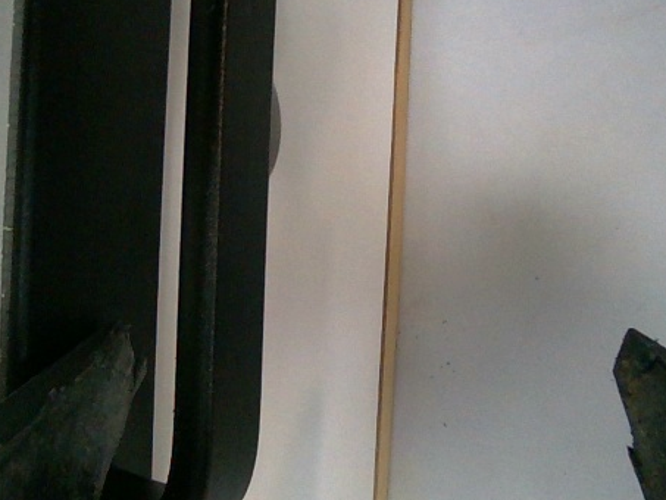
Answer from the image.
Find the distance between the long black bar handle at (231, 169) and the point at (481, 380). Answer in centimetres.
~17.2 cm
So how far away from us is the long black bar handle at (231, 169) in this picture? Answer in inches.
The long black bar handle at (231, 169) sits about 3.2 in away.
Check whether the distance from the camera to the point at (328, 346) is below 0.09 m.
no
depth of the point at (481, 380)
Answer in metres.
It's roughly 0.226 m from the lens.
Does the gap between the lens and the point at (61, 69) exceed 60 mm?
yes
